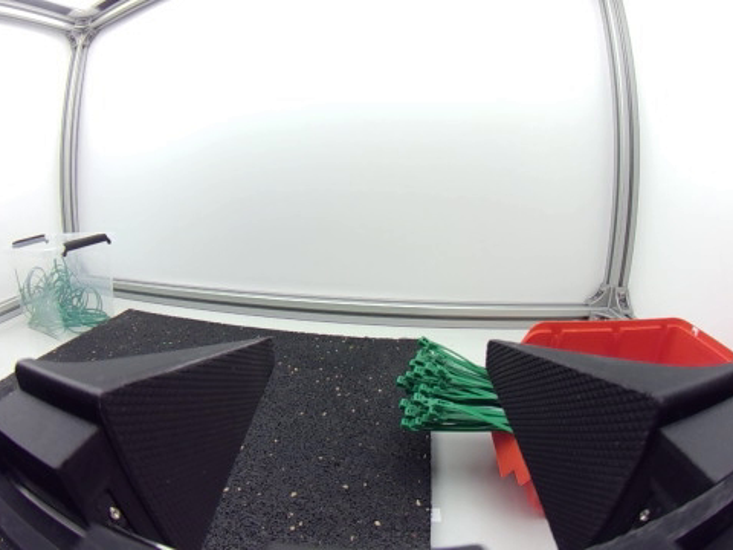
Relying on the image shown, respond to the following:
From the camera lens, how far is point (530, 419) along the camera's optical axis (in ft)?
0.273

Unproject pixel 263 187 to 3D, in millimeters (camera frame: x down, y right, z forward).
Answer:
(-168, -201, 636)

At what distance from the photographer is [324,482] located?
256 mm

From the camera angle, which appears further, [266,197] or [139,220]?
[139,220]

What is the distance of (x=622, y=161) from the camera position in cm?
48.3

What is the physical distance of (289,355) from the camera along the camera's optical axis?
47.8cm

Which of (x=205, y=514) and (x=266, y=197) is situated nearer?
(x=205, y=514)

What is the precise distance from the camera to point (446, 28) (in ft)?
1.654

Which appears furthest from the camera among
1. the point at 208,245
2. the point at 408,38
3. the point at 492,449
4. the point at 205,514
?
the point at 208,245

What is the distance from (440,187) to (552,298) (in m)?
0.307

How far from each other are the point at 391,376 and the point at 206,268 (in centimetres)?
49.0

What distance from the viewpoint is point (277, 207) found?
0.643 meters

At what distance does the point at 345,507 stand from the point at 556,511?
21.2 cm

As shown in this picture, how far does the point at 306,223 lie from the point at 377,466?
1.542ft

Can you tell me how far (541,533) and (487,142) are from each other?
0.575 metres

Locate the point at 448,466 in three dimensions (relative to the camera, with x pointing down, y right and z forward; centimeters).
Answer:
(17.8, 7.3, 27.9)

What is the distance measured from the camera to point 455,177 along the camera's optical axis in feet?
1.902

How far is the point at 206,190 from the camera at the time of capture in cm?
65.6

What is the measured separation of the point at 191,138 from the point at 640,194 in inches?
35.40

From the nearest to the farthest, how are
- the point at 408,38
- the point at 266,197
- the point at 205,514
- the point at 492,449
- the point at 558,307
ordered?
the point at 205,514 < the point at 492,449 < the point at 408,38 < the point at 558,307 < the point at 266,197

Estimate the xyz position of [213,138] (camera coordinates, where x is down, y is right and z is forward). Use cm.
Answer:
(-27.6, -31.9, 62.5)

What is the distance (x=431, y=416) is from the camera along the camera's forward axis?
9.50 inches

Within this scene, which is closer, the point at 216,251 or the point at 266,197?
the point at 266,197
